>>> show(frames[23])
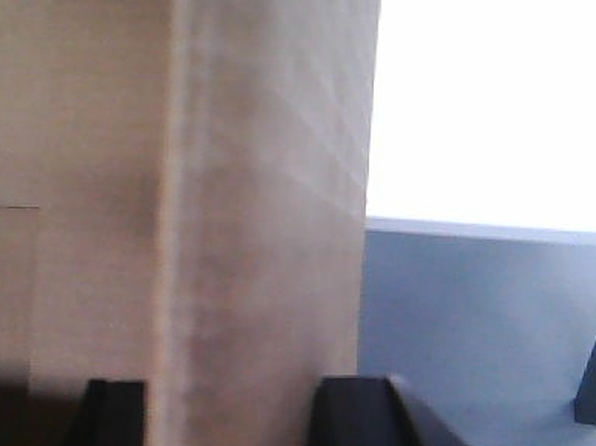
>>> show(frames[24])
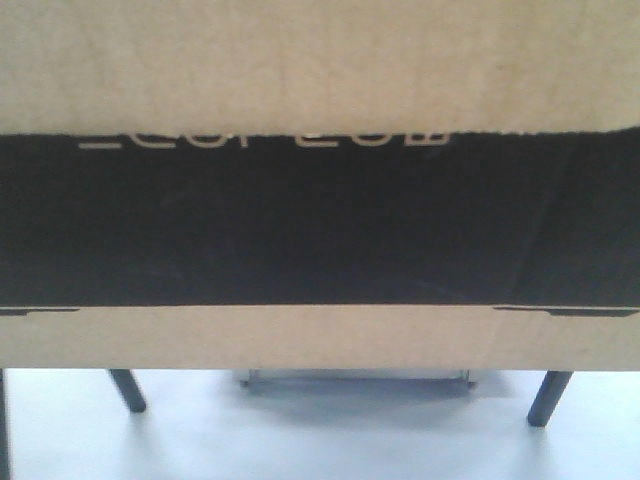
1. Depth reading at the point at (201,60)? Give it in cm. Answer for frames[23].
6.9
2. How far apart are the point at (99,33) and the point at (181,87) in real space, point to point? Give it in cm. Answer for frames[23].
28.0
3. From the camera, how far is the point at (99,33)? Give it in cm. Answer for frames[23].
32.9
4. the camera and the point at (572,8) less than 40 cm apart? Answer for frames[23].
nope
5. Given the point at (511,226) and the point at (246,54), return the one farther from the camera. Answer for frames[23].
point at (511,226)
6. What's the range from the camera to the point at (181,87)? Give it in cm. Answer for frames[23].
6.9
